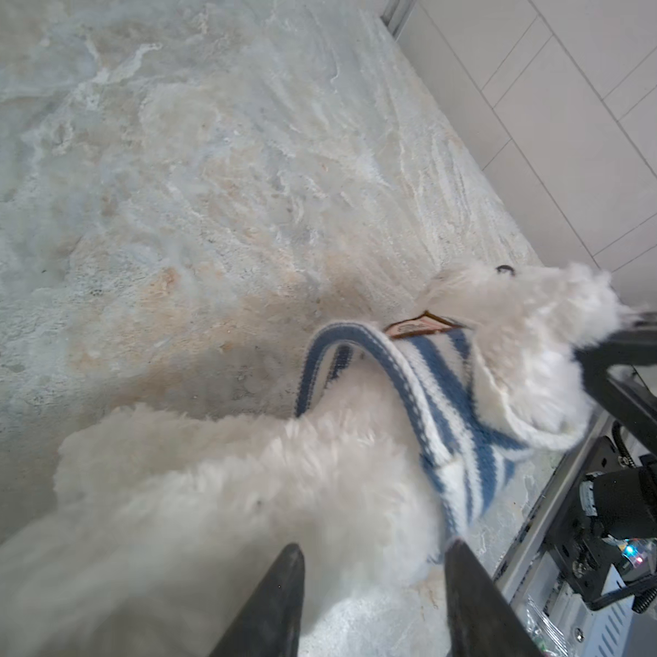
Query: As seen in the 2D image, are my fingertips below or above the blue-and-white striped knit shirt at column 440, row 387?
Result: below
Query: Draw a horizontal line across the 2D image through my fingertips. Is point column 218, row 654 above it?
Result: no
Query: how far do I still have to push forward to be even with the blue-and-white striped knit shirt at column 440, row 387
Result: about 5.0 centimeters
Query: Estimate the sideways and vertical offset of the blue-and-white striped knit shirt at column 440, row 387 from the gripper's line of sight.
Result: right by 2.5 centimeters, then up by 1.7 centimeters
